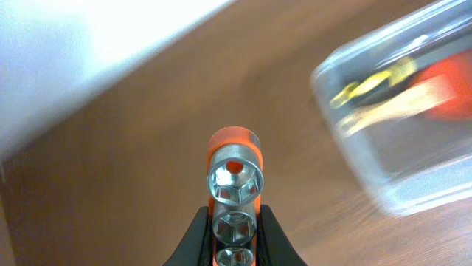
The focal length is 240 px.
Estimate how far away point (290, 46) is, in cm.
37.7
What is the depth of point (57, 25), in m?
0.343
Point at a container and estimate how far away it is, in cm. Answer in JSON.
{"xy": [407, 152], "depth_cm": 32.4}
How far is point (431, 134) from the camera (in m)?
0.319
